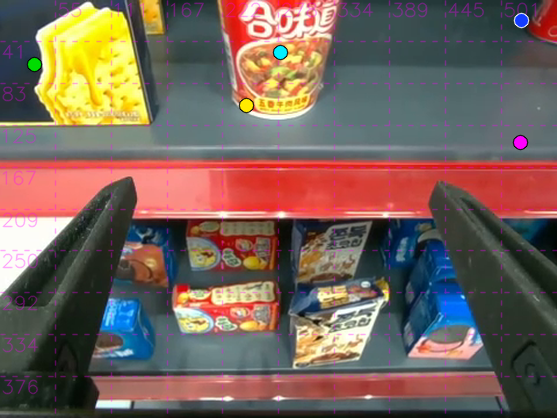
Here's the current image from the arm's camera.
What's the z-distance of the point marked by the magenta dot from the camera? 27.8 cm.
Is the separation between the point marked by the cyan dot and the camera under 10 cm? No.
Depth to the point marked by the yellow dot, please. 28.4 cm.
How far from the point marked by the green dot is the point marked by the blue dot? 49.1 cm.
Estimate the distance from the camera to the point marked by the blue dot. 44.1 cm.
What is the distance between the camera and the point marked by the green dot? 23.2 cm.
